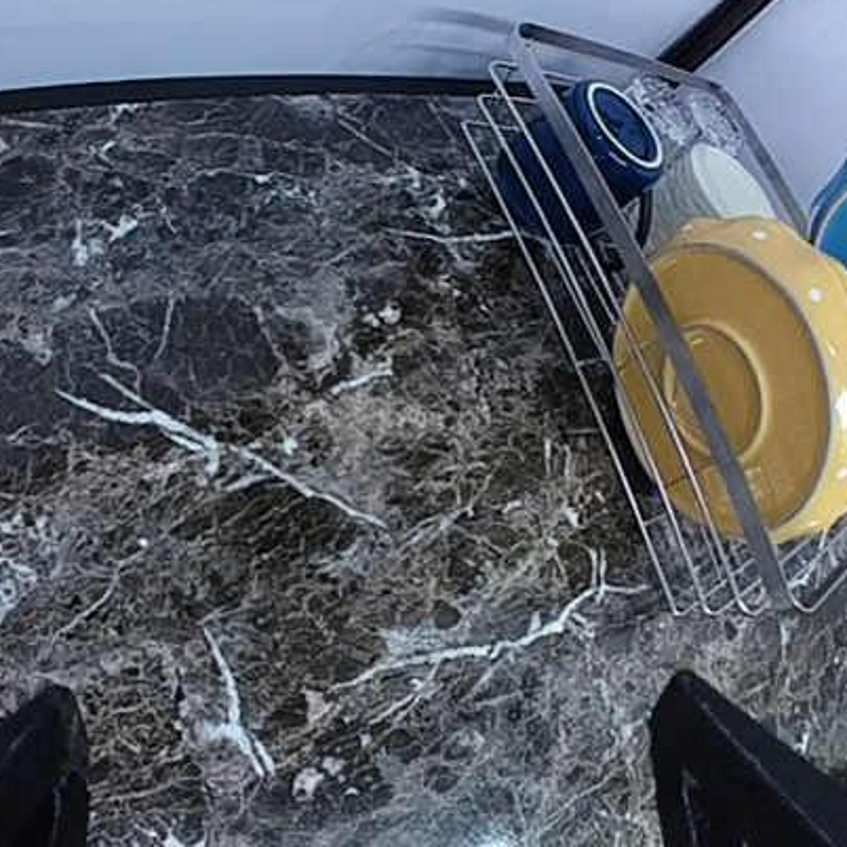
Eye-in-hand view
Relative to the gripper's fingertips, the closer of the dark navy mug at (614, 129) and the yellow plate at (786, 350) is the yellow plate.
Vertical direction of the rack at (706, 584) from the dark navy mug at (614, 129) in the frame: down
In image coordinates, the rack at (706, 584) lies on the following side of the gripper: right.
